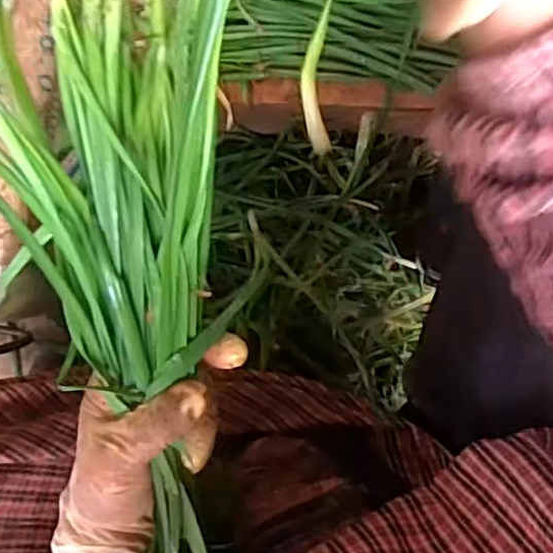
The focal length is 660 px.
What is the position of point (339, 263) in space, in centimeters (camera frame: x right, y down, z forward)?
(6.4, -1.4, 68.8)

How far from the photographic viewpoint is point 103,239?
32.7 centimetres

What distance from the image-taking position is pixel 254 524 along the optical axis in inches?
17.03

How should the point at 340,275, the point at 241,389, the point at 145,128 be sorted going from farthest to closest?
1. the point at 340,275
2. the point at 241,389
3. the point at 145,128

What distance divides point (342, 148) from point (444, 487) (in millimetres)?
402

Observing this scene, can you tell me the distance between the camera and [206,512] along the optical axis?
1.409 ft

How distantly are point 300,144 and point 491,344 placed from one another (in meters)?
0.347

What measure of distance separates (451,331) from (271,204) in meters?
0.272

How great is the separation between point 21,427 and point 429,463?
0.279 m

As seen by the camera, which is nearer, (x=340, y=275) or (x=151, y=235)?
(x=151, y=235)

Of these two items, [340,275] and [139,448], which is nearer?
[139,448]

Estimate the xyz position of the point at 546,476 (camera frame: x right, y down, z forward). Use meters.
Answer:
(0.130, 0.096, 0.327)

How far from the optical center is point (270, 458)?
492 mm

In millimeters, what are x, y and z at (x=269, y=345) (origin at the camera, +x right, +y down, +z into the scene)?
(-8, 68, 652)

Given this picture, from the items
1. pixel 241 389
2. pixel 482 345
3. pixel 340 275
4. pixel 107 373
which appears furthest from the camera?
pixel 340 275

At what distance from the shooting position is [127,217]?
0.323m

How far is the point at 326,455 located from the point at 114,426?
0.181 metres

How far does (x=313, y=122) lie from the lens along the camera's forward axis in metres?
0.359

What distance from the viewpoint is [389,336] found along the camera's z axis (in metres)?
0.751

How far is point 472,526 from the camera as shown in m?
0.357

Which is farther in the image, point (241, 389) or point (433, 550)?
point (241, 389)

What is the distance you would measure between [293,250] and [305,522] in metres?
0.315

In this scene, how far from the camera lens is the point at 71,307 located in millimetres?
345
